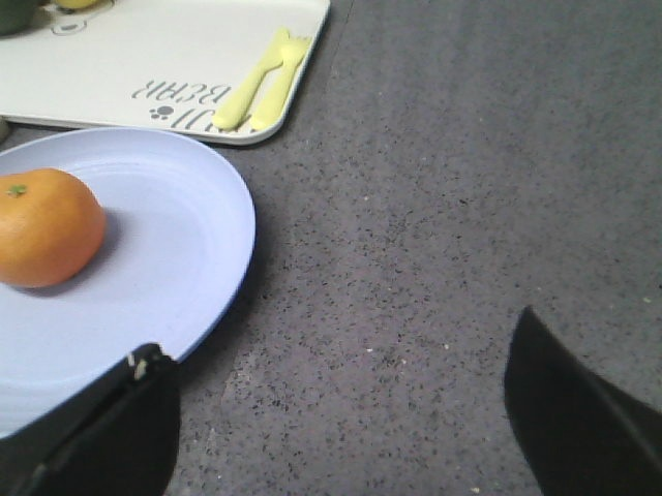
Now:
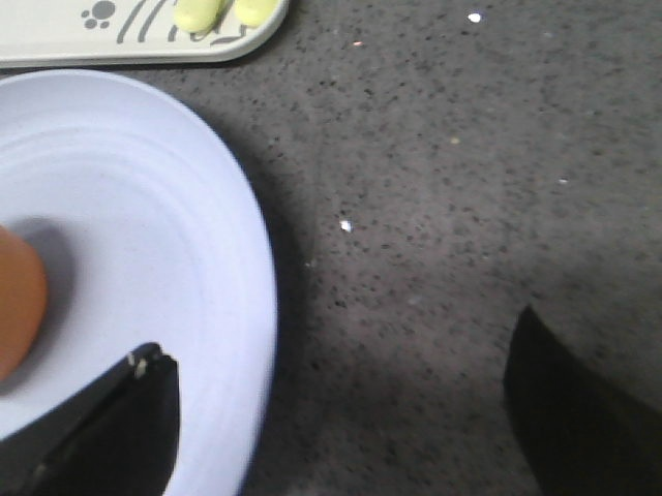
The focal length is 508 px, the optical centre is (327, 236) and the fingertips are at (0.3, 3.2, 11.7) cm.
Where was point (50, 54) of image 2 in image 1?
[126, 124]
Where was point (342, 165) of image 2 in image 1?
[299, 203]
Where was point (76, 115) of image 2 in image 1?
[141, 154]
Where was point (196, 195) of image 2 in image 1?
[210, 203]
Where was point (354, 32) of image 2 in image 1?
[318, 143]
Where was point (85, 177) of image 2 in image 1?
[136, 189]
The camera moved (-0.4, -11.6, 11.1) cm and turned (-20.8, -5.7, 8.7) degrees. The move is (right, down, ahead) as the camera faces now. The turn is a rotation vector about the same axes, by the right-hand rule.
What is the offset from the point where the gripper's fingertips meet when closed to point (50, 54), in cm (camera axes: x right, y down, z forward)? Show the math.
In image 1: (126, 124)
Lens distortion: small
With the camera's turn undone = (126, 124) rotated by (20.8, 5.7, -8.7) degrees = (127, -53)
Parallax in y = -53 - 54 = -107 px
Pixels from centre = -53 - 236 = -289 px
Depth = (focal length * move down - pixels from centre * move ahead) / parallax = (508 * (-11.6) - (-289) * 11.1) / (-107) = (-5892.8 - (-3207.9)) / (-107) = -2684.9 / (-107) = 25.1 cm
Right of the camera = (x - centre x) * depth / focal length = (50 - 327) * 25.1 / 508 = -13.7 cm
Down from the camera = (y - centre y) * depth / focal length = (54 - 236) * 25.1 / 508 = -9.0 cm
Offset = (right, down, depth) - fingertips = (-13.7, -9.0, 25.1) - (0.3, 3.2, 11.7) = (-14.0, -12.2, 13.4) cm
Between the fingers? no
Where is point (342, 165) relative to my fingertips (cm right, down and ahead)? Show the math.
In image 1: (299, 203)
Lens distortion: small
With the camera's turn undone = (299, 203) rotated by (20.8, 5.7, -8.7) degrees = (330, 6)
Parallax in y = 6 - 165 = -159 px
Pixels from centre = 6 - 236 = -230 px
Depth = (focal length * move down - pixels from centre * move ahead) / parallax = (508 * (-11.6) - (-230) * 11.1) / (-159) = (-5892.8 - (-2553)) / (-159) = -3339.8 / (-159) = 21.0 cm
Right of the camera = (x - centre x) * depth / focal length = (342 - 327) * 21.0 / 508 = 0.6 cm
Down from the camera = (y - centre y) * depth / focal length = (165 - 236) * 21.0 / 508 = -2.9 cm
Offset = (right, down, depth) - fingertips = (0.6, -2.9, 21.0) - (0.3, 3.2, 11.7) = (0.3, -6.1, 9.3) cm
Between the fingers? no
